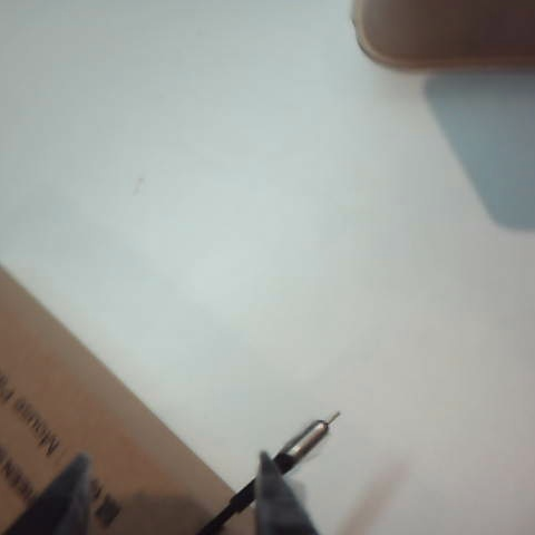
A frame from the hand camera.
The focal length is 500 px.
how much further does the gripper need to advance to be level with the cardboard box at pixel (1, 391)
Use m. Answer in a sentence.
Measured along the approach axis, the fingertips are short of the cardboard box at pixel (1, 391) by 0.103 metres.
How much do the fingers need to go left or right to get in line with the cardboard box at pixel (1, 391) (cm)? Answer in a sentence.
The lateral move that lines the hand up with the cardboard box at pixel (1, 391) is 8.8 centimetres left.
